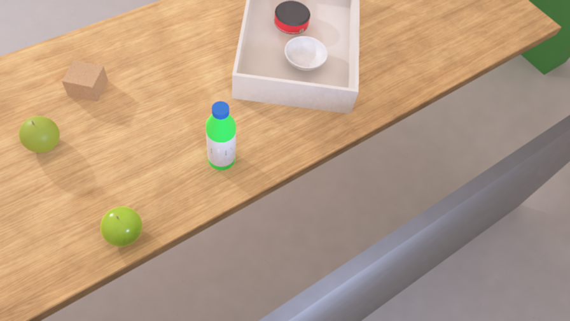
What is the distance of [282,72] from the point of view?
1.11 metres

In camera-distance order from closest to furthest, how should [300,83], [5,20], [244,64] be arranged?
[300,83]
[244,64]
[5,20]

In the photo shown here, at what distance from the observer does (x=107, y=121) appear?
99.8cm

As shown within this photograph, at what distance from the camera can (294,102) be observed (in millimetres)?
1052

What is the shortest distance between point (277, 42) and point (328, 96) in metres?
0.22

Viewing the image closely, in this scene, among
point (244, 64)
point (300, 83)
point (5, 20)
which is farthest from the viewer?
point (5, 20)

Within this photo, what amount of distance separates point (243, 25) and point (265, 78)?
15.5cm

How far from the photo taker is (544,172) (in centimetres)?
121.2

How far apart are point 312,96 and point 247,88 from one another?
0.449ft

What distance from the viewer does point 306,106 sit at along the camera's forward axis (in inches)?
41.70

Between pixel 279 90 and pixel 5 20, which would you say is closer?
pixel 279 90

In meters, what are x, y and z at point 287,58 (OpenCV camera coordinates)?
(0.006, -0.227, 1.092)

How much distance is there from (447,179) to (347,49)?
0.81m

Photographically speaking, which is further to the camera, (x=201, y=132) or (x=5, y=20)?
(x=5, y=20)

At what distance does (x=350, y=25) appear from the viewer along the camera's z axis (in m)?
1.21

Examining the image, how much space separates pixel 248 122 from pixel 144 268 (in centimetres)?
70.1

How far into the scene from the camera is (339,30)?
3.925ft

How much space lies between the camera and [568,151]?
1.15m

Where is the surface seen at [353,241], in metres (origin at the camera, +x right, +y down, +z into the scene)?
(0.222, 0.264, 1.597)

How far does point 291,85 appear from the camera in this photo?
100.7 centimetres

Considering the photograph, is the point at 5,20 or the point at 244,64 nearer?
the point at 244,64

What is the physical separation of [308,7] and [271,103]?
0.32 meters

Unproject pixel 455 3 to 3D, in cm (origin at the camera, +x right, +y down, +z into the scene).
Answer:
(44.9, -41.4, 129.6)
